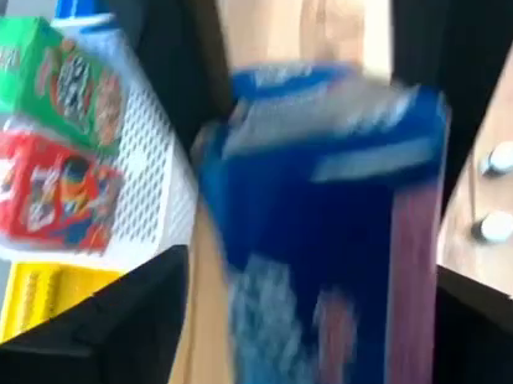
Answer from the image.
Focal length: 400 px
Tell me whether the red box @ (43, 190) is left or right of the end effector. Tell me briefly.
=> Measured against the claw, the red box @ (43, 190) lies left.
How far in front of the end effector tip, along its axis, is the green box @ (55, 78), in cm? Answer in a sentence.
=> The forward distance from the fingertips along the tool axis to the green box @ (55, 78) is 21.9cm.
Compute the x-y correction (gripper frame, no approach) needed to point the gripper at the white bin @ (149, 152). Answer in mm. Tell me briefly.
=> Shift 108mm to the left and 39mm down.
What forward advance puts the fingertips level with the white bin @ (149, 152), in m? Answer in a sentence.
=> Along where the gripper points, the separation between its tips and the white bin @ (149, 152) is 0.275m.
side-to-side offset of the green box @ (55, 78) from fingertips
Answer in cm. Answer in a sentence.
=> The lateral move that lines the hand up with the green box @ (55, 78) is 16.1cm to the left.
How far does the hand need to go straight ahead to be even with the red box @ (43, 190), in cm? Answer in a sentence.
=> In the pointing direction, the distance still to close between the jaws and the red box @ (43, 190) is 17.1cm.
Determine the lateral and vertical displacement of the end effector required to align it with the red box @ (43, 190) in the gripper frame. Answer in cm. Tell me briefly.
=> Go 15.9cm to the left and 4.0cm down.
